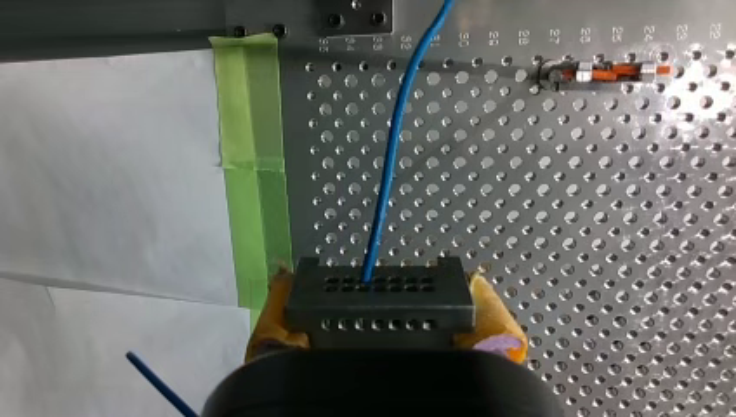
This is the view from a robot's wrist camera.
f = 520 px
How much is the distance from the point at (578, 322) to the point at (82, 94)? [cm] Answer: 42.8 cm
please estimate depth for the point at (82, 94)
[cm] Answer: 41.9 cm
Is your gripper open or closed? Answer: I can't tell for sure, because the dark body at the bottom of the view hides where the fingers would meet.
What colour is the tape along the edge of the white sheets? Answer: The tape is light green.
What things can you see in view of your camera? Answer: Cable, tape, white sheets, perforated metal plate, gripper, small clamp-like part
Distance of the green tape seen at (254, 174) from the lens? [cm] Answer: 41.2 cm
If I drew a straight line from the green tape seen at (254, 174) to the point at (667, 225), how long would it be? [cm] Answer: 30.7 cm
